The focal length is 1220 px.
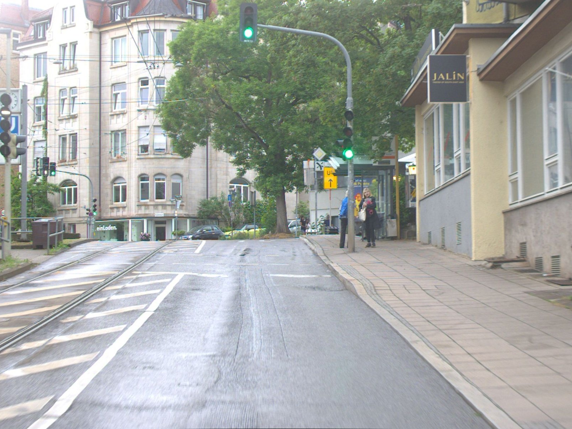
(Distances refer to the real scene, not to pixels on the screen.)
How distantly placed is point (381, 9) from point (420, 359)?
88.9 ft

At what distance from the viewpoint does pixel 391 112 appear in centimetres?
4104

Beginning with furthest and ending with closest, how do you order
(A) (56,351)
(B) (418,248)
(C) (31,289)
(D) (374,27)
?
(D) (374,27), (B) (418,248), (C) (31,289), (A) (56,351)

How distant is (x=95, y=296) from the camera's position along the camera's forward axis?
58.3 feet

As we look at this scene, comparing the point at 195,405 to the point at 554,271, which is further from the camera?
the point at 554,271

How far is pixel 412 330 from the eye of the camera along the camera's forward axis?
13.7m

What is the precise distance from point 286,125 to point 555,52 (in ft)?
165

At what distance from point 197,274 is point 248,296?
4942 millimetres

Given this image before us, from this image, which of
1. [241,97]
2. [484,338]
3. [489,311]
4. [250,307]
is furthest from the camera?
[241,97]

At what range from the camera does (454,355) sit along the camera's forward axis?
11.5 metres

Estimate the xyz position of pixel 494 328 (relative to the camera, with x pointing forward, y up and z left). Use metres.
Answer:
(13.57, -1.24, -2.31)

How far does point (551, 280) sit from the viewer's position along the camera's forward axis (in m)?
19.6

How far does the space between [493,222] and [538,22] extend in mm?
5893

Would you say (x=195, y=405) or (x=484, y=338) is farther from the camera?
(x=484, y=338)

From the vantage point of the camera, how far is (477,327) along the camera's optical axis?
44.9 feet

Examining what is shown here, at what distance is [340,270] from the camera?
82.0 ft

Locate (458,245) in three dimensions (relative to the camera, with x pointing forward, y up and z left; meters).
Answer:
(29.74, -0.74, -4.18)

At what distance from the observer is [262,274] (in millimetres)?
23612

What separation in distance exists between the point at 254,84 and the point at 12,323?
56427mm

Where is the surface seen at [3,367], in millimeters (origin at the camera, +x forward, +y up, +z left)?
(10122, -1257, 2340)

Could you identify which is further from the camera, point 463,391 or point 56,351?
point 56,351

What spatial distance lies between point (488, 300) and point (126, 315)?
5.29 metres

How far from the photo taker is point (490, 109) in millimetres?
25523
